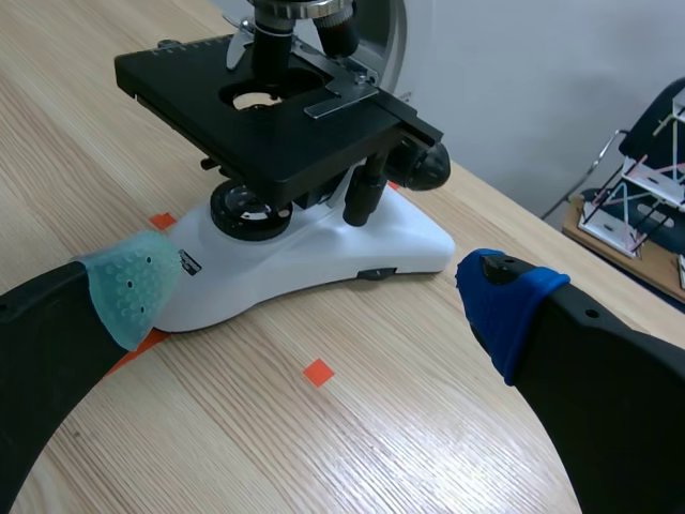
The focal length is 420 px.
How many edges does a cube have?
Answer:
A cube has twelve edges.
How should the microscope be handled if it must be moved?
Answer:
It should be lifted by its sturdy frame with its base supported, and never by the stage or lenses.
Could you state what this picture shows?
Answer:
The picture shows a microscope on a pale wooden surface, seen between two gripper fingers with coloured tips.
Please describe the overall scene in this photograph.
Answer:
A black and white microscope stands on a pale wooden surface marked with pieces of orange-red tape. Two dark gripper fingers, one with a teal tip and the other with a blue tip, reach in from the sides. A plain pale wall is visible behind, and a chair-like object holding a structure of thin rods and white panels appears on the right.
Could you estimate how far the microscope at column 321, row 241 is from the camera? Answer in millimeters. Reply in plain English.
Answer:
I'd estimate 360 mm.
